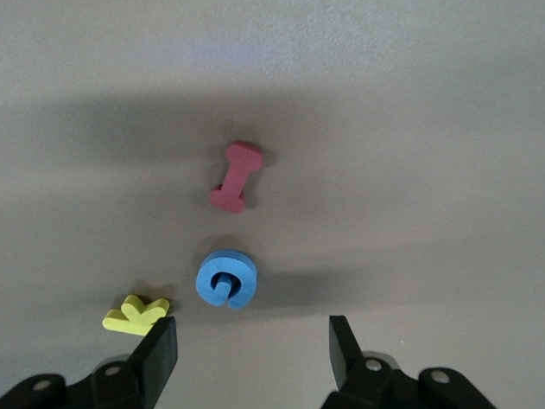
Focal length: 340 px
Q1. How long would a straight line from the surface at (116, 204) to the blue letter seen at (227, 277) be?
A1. Just about 0.066 m.

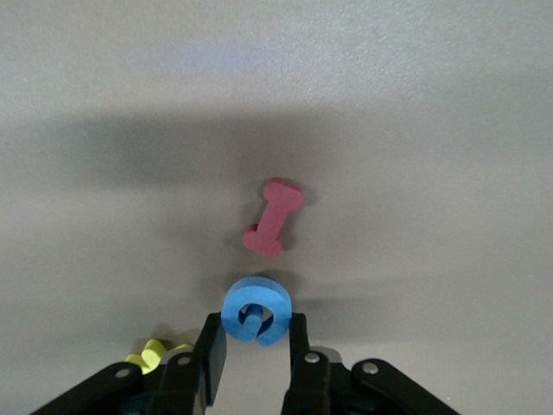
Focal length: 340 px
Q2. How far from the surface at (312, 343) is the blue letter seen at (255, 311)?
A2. Looks like 0.037 m.

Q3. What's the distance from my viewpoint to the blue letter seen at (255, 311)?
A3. The camera is 0.150 m from the blue letter seen at (255, 311).

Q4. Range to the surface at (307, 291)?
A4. 0.156 m or so.

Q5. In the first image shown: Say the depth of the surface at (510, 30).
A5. I'd estimate 0.137 m.

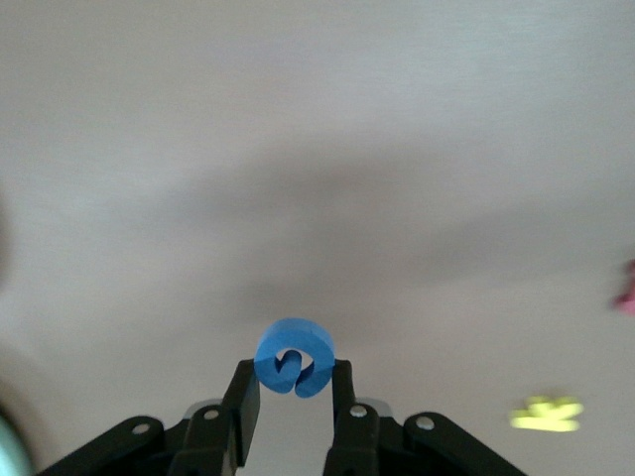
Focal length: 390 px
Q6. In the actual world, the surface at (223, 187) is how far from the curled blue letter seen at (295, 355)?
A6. Approximately 0.125 m.

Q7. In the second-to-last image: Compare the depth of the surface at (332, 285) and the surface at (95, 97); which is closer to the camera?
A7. The surface at (95, 97) is closer.

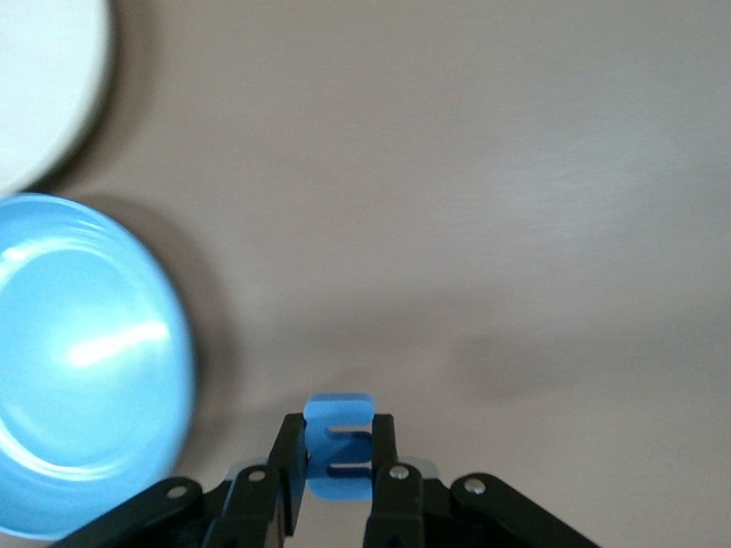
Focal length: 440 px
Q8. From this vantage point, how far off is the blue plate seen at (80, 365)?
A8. 0.266 m or so.

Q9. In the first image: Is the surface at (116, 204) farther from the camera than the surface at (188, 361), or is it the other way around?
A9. The surface at (188, 361) is deeper.

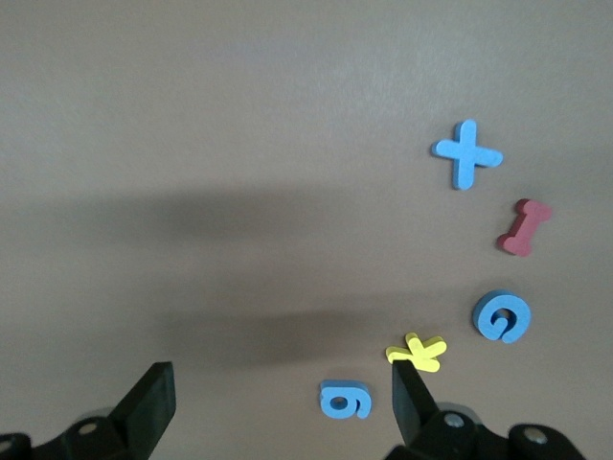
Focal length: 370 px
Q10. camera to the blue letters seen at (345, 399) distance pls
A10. I'd say 0.245 m.

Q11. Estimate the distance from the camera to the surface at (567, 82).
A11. About 0.203 m from the camera.

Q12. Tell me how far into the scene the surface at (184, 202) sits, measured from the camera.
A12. 0.218 m or so.

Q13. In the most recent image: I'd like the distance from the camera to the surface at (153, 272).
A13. Maybe 0.227 m.

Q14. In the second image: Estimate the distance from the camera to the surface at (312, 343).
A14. 0.166 m from the camera.

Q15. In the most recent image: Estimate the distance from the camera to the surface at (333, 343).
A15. Roughly 0.237 m from the viewpoint.

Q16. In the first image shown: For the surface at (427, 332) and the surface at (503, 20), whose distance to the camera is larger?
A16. The surface at (427, 332), I'd say.

